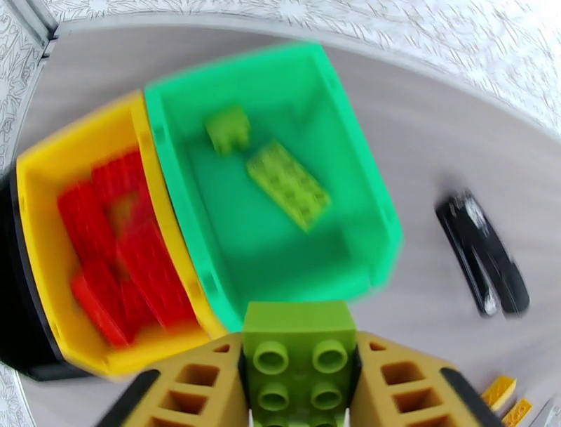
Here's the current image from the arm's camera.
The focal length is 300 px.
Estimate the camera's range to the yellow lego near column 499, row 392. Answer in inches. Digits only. 9
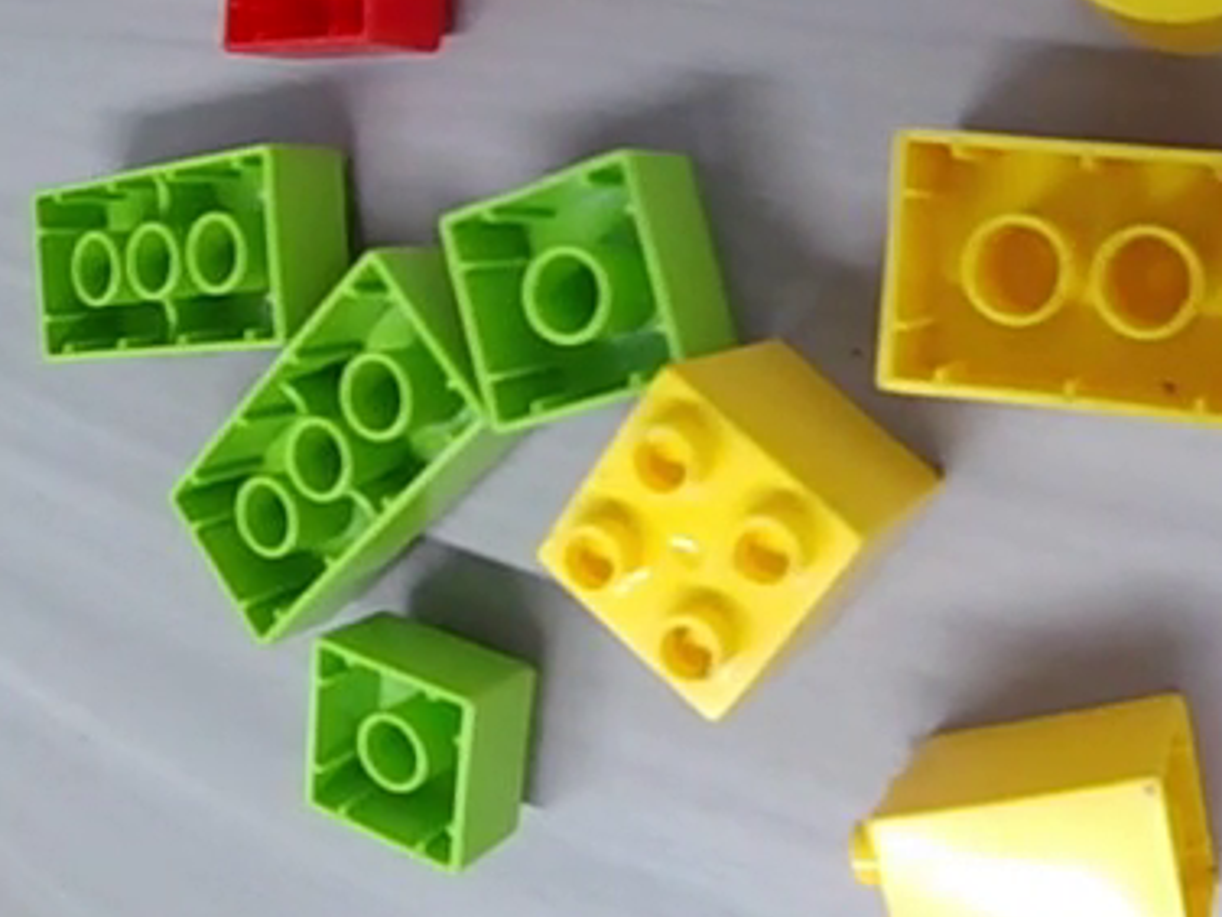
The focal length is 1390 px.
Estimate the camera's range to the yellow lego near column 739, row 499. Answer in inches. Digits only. 6
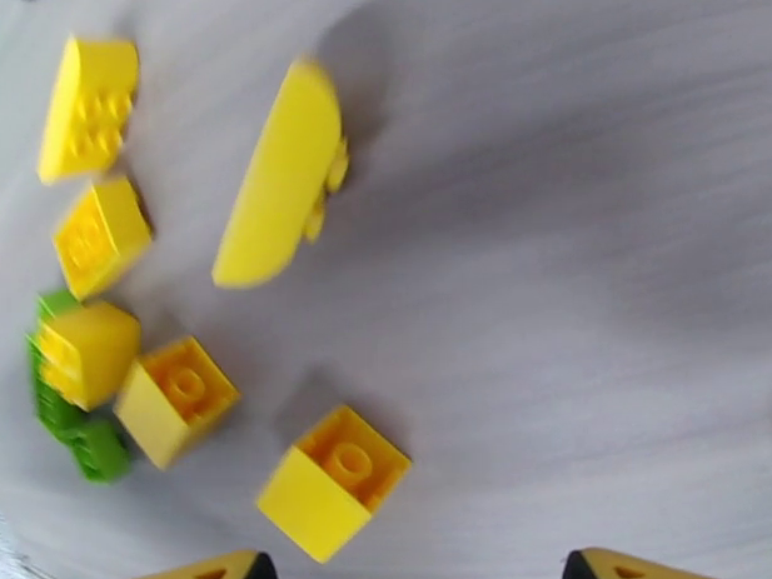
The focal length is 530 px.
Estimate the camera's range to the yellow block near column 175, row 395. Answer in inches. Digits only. 7
